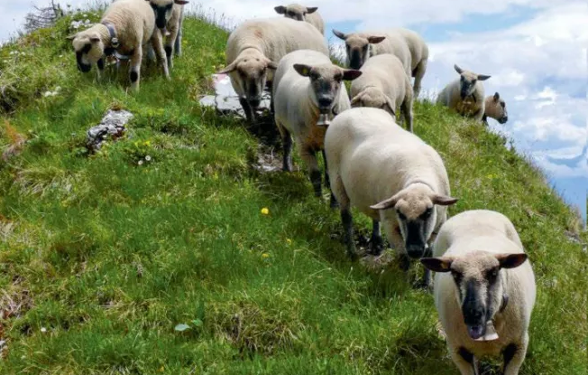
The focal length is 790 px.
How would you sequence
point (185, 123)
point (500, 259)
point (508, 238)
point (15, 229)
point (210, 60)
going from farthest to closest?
point (210, 60), point (185, 123), point (15, 229), point (508, 238), point (500, 259)

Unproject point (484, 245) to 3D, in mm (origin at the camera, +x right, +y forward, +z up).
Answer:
(1576, 6447, -478)

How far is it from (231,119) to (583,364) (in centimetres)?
749

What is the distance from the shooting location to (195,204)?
1006cm

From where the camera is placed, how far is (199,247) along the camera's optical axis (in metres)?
9.02

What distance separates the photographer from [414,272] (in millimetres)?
8785

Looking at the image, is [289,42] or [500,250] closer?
[500,250]

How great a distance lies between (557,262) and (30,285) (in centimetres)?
652

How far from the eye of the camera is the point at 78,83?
14423 millimetres

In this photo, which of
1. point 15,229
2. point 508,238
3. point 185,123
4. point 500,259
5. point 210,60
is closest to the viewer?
point 500,259

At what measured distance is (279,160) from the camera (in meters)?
12.4

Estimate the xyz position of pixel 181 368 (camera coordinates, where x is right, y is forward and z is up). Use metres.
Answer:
(-1.01, 7.14, -1.62)

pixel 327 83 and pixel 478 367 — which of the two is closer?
pixel 478 367

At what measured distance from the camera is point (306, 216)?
10.1 metres

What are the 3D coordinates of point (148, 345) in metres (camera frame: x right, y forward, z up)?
(-1.37, 7.51, -1.49)

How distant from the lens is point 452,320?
628cm

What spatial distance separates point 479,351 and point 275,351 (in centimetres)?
197

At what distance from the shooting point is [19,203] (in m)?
11.1

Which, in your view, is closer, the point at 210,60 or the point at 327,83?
the point at 327,83

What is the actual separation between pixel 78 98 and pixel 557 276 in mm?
8445

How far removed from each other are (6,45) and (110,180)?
8.52 metres

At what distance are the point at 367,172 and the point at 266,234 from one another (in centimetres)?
148

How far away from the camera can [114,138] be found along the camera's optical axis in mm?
12025
